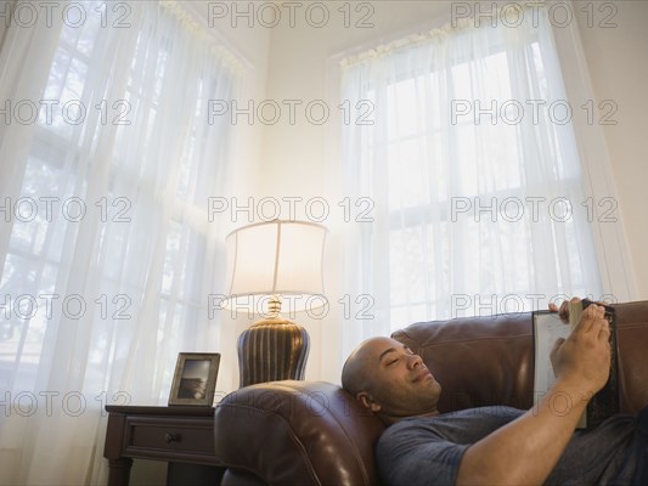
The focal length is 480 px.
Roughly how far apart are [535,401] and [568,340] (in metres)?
0.19

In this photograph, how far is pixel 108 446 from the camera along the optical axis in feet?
5.50

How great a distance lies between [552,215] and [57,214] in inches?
74.7

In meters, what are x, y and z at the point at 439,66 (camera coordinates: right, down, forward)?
(0.59, -0.90, 2.45)

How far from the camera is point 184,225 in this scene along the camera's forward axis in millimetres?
2225

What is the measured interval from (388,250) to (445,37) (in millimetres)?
1179

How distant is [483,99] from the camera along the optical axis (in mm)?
2300

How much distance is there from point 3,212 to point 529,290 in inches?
75.0

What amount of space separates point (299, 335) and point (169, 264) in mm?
735

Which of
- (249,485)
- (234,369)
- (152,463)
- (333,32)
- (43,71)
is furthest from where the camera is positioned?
(333,32)

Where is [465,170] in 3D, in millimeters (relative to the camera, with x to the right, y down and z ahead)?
(658, -338, 2238)

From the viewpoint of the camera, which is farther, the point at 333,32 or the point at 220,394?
the point at 333,32

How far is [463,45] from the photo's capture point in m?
2.42

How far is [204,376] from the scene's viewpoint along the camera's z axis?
178 cm

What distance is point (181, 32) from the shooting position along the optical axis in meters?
2.44

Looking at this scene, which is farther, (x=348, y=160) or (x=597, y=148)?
(x=348, y=160)

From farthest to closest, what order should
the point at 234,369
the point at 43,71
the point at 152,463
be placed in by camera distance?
the point at 234,369, the point at 152,463, the point at 43,71

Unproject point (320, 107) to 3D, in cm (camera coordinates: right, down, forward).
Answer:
(-2, -80, 283)

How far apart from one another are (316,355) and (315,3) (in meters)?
2.29

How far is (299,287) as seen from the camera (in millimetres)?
1871

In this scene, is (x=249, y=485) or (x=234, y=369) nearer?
(x=249, y=485)

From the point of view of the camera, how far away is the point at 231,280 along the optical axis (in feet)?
6.43

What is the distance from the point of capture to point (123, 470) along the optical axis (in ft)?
5.46
